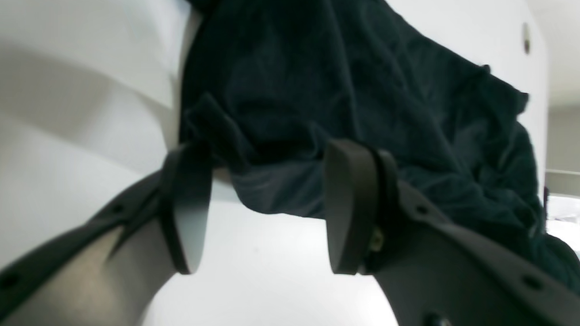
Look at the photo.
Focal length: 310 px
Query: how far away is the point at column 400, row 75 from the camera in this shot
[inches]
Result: 9.9 in
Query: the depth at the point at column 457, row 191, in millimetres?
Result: 318 mm
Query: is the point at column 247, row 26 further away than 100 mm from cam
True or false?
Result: true
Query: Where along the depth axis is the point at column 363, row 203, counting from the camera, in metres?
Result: 0.086 m
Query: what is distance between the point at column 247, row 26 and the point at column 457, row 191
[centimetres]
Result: 26.0 cm
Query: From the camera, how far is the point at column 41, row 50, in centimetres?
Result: 12.5 cm
